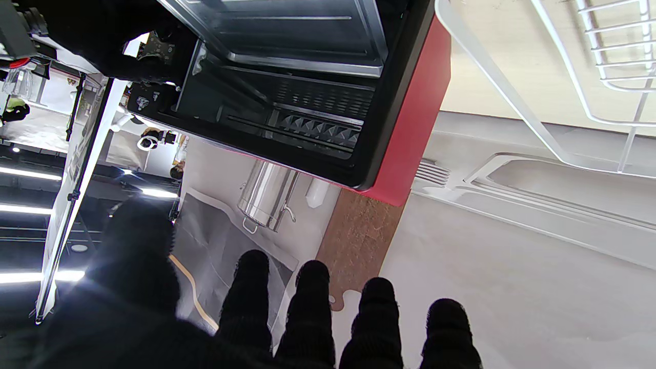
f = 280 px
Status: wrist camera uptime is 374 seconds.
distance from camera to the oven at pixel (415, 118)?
26.8 centimeters
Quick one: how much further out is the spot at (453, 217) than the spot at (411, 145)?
19.1 centimeters
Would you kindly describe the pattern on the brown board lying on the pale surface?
It has a brown wood-grain pattern.
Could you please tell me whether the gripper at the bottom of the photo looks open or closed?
The gripper looks open, with its dark fingers spread apart.
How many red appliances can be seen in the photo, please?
There is one red appliance.
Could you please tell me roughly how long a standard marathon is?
About 42.2 kilometres
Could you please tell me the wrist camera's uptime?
374 seconds
